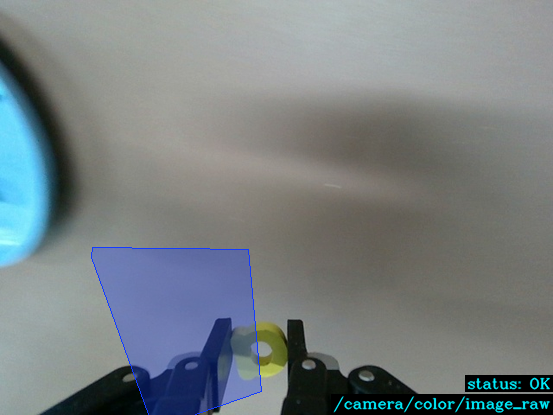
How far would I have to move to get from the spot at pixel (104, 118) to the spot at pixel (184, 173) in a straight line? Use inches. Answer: 2.5 in
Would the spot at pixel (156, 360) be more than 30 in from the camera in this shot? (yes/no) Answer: no
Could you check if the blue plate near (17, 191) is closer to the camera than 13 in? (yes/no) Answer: yes
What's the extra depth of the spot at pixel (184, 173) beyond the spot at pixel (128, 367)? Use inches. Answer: 4.3 in
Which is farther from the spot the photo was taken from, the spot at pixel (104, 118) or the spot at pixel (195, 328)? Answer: the spot at pixel (195, 328)
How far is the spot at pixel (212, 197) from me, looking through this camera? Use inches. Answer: 8.8 in
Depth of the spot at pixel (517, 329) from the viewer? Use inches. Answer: 8.4 in
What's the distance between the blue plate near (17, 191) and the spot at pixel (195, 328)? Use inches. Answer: 6.7 in
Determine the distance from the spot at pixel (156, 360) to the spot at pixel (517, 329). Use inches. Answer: 11.3 in
